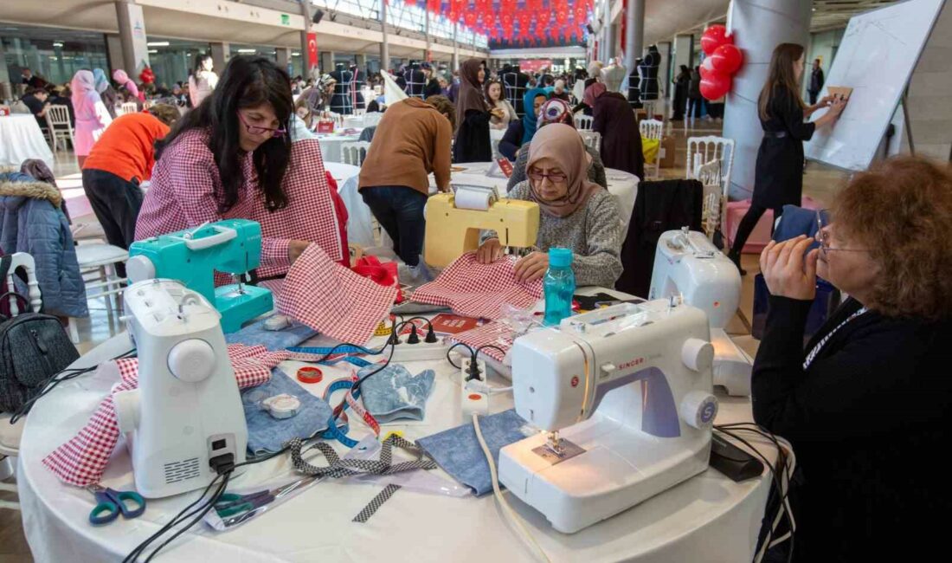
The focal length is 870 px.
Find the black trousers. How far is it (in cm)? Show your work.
Position in the image: (114, 207)
Opposite edges: (102, 171), (124, 276)
Span in the image = √((124 − 102)² + (276 − 171)²) = 107 px
Actual span ≈ 53.0 cm
Distance = focal length × actual span ÷ span in the image = 870 × 53.0 ÷ 107 = 430.9 cm
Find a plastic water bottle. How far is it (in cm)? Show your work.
Position in the image: (559, 286)
Opposite edges: (556, 325), (561, 249)
Span in the image = √((561 − 556)² + (325 − 249)²) = 76 px
Actual span ≈ 18.5 cm
Distance = focal length × actual span ÷ span in the image = 870 × 18.5 ÷ 76 = 211.8 cm
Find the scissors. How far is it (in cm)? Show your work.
Position in the image: (254, 499)
Opposite edges: (215, 511), (313, 479)
Span in the image = √((313 − 215)² + (511 − 479)²) = 103 px
Actual span ≈ 17.3 cm
Distance = focal length × actual span ÷ span in the image = 870 × 17.3 ÷ 103 = 146.1 cm
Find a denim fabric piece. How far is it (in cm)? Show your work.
Position in the image: (469, 450)
Opposite edges: (440, 465), (525, 422)
Span in the image = √((525 − 440)² + (465 − 422)²) = 95 px
Actual span ≈ 17.7 cm
Distance = focal length × actual span ÷ span in the image = 870 × 17.7 ÷ 95 = 162.1 cm
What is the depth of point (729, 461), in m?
1.55
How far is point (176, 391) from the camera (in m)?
1.45
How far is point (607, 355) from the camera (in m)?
1.46
